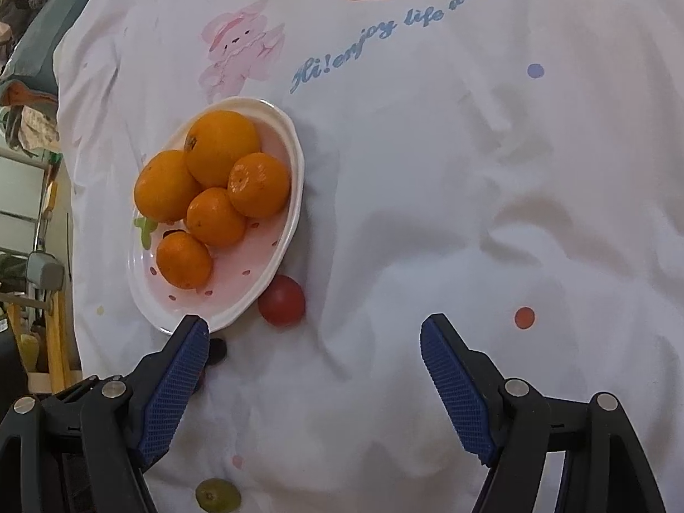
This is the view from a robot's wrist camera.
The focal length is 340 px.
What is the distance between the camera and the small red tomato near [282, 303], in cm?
20.4 cm
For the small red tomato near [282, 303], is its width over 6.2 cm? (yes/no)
no
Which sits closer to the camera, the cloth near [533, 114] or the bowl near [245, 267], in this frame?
the cloth
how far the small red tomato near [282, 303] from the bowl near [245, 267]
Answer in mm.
54 mm
